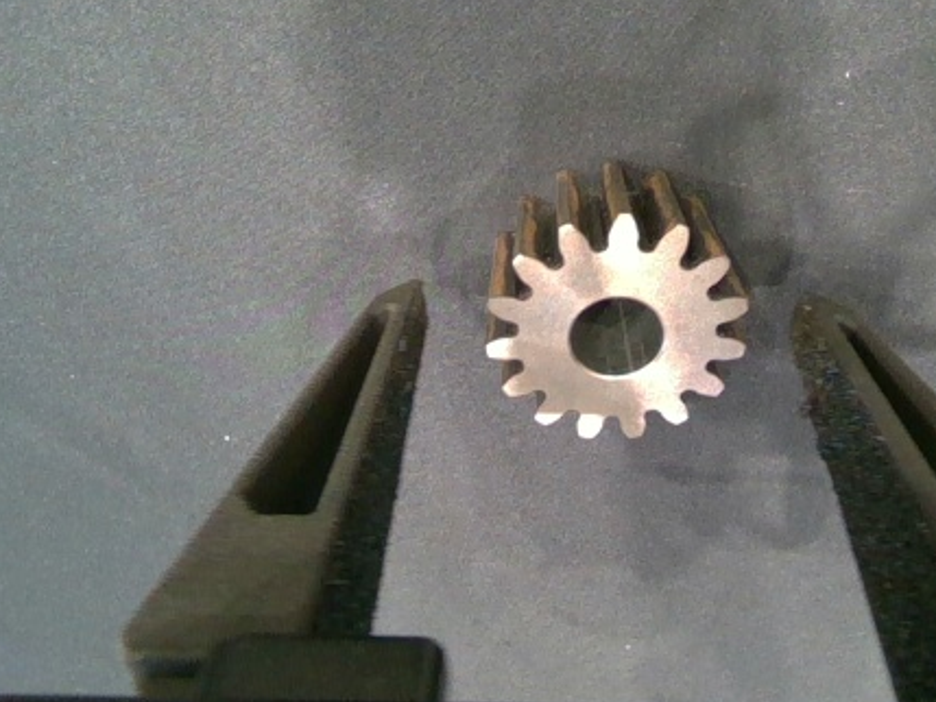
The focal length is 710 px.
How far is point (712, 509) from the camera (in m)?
0.17
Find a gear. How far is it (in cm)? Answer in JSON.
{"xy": [616, 297], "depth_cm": 11.0}
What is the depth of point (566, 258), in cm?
10.6
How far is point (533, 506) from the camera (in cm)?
16.9
